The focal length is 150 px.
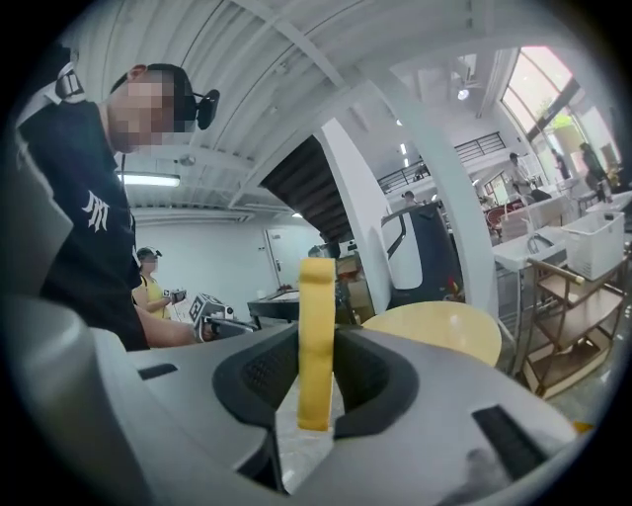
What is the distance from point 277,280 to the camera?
11.461ft

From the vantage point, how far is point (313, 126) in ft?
4.52

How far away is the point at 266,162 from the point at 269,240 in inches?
84.51

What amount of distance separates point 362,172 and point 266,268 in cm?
279.7

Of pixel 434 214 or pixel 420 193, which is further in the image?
pixel 420 193

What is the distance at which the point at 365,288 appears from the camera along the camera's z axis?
4.124 ft

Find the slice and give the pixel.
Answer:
(316, 297)

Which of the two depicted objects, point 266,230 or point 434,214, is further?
point 266,230

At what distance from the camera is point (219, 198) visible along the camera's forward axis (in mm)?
2483

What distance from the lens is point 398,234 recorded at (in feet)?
4.06

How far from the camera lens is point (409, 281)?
1.19 meters

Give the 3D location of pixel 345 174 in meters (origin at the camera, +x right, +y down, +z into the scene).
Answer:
(0.294, -0.768, 1.363)

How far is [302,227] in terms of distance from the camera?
4.49m

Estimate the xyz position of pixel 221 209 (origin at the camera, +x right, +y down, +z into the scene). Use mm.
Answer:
(-1979, -903, 2774)

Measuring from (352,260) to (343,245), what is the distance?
36.6 cm

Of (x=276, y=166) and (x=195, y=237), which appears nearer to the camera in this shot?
(x=276, y=166)

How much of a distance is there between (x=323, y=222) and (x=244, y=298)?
7.444 ft

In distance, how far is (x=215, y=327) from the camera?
268 mm
